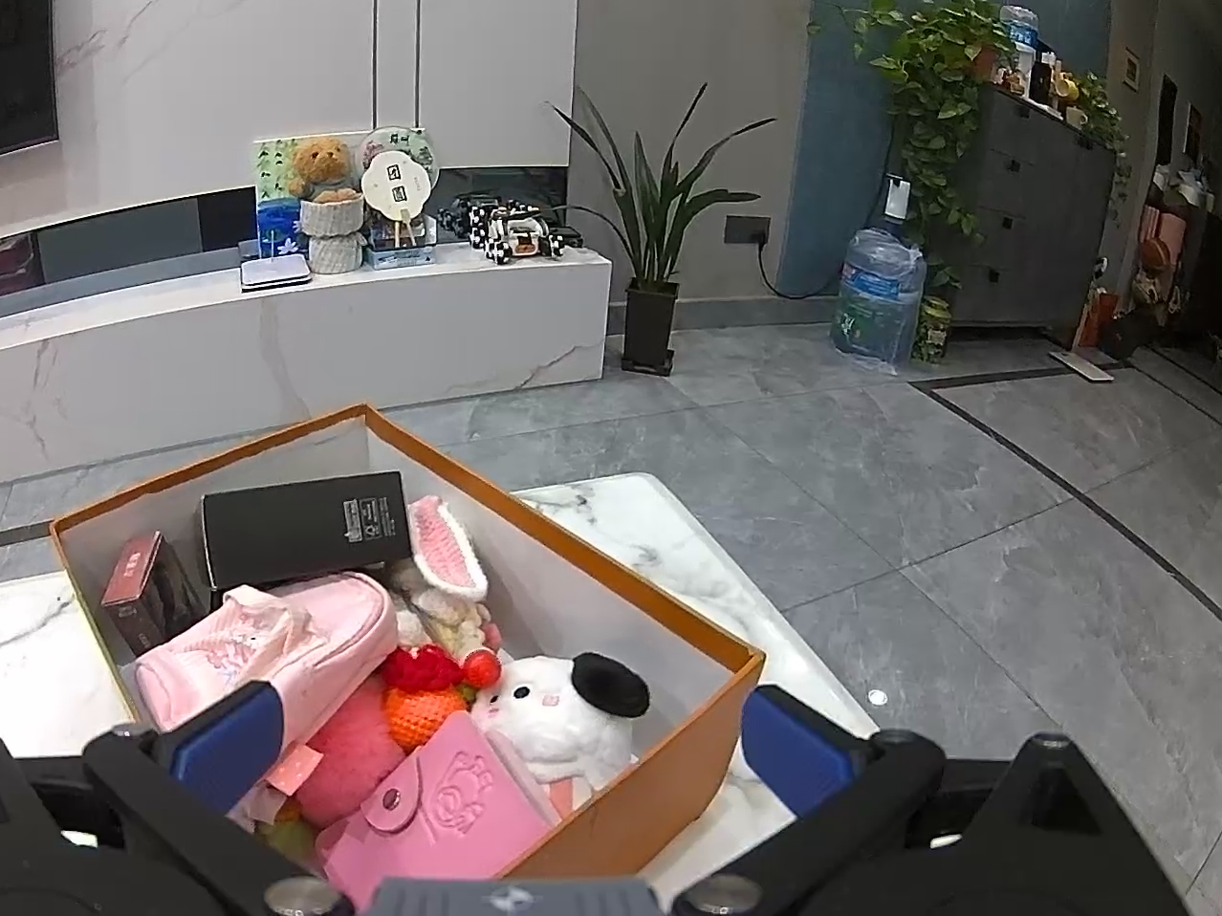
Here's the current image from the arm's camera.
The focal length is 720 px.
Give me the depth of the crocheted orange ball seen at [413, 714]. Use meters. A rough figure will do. 0.31
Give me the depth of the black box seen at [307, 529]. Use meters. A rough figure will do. 0.33
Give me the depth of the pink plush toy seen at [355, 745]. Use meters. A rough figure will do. 0.30
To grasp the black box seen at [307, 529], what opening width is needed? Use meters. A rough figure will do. 0.04
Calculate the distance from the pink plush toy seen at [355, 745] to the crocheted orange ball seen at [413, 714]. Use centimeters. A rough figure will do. 3
